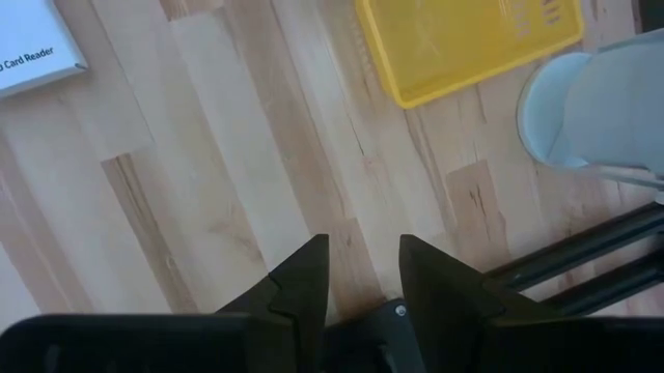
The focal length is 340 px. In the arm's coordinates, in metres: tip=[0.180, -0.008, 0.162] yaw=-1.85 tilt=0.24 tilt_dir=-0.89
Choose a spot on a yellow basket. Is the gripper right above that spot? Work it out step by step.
Yellow basket: at (446, 42)
Spot straight below the gripper: (316, 177)
Offset right in the image: about 0.113 m
Offset up in the image: about 0.115 m
Image right, in the arm's axes = (cos(yaw), sin(yaw)) = (cos(-1.85), sin(-1.85)) = (-0.276, -0.961)
Image up, in the arm's axes = (-sin(yaw), cos(yaw)) = (0.961, -0.276)
Move = offset right * image right + offset up * image up = 0.113 * (-0.276, -0.961) + 0.115 * (0.961, -0.276) = (0.079, -0.140) m
New position = tip + move = (0.180, -0.008) + (0.079, -0.140) = (0.259, -0.148) m
Length of the move = sqrt(0.079^2 + (-0.140)^2) = 0.161 m
Lined up (within 0.02 m)? 0.161 >= 0.02, so no
